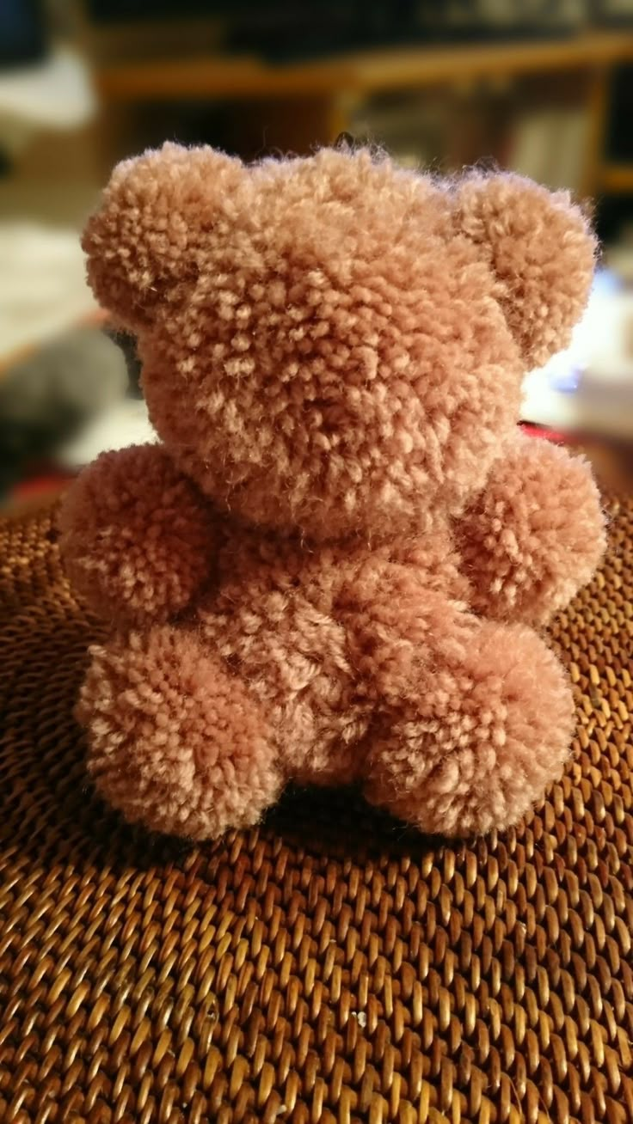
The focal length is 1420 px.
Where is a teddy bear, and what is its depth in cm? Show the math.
Pixel: (329, 491)
Edge pixels: (324, 784), (341, 149)
Apparent span = sqrt((341 - 324)^2 + (784 - 149)^2) = 635 px
Real span: about 13.0 cm
Distance from the camera = focal length * real span / apparent span = 1420 * 13.0 / 635 = 29.1 cm
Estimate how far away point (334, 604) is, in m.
0.297
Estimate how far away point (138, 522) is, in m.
0.298
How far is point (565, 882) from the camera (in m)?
0.305
